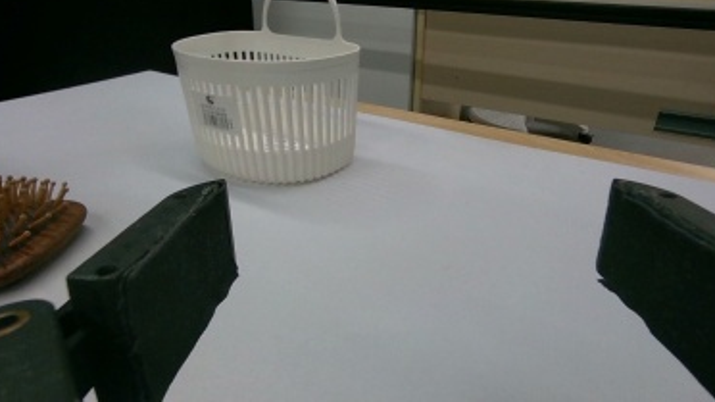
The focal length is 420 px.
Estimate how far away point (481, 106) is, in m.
1.52
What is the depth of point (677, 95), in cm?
121.0
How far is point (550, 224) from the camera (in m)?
0.29
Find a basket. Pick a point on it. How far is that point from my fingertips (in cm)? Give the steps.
Where the fingertips would meet: at (412, 195), depth ≈ 11.2 cm
Basket: at (268, 81), depth ≈ 29.4 cm
Forward = object depth − fingertip depth = 29.4 − 11.2 = 18.2 cm
Right of the fingertips ≈ -8.7 cm
Down from the fingertips ≈ -6.9 cm
Distance = √(forward² + right² + down²) = √(18.2² + (-8.7)² + (-6.9)²) = 21.3 cm
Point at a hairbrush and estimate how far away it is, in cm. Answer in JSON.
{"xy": [27, 222], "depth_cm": 24.4}
